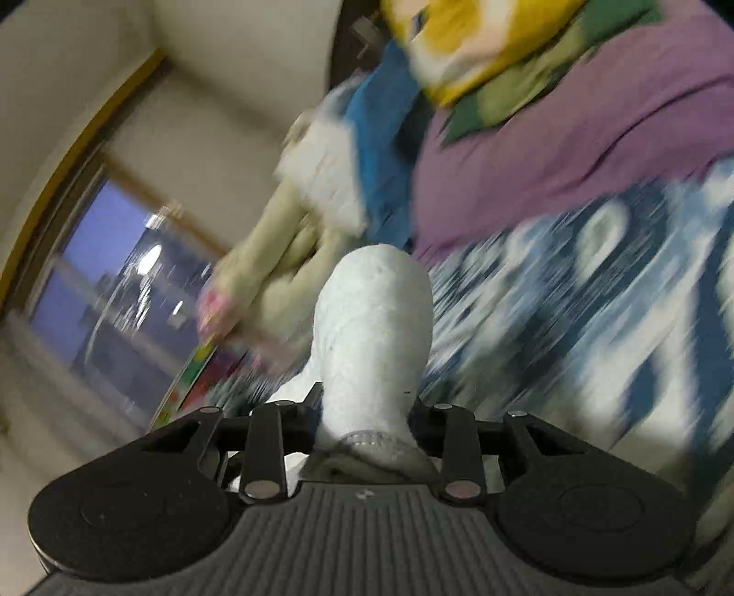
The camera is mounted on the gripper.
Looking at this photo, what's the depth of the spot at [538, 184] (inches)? The spot at [538, 184] sits about 12.1 in away.
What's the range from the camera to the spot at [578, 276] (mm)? 202 mm from the camera.
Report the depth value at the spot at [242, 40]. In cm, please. I'd say 106.7 cm.
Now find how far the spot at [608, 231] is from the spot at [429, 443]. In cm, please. roughly 21.1 cm
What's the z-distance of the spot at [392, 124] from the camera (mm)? Roughly 559 mm from the viewpoint.
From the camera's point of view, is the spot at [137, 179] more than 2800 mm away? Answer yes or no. No
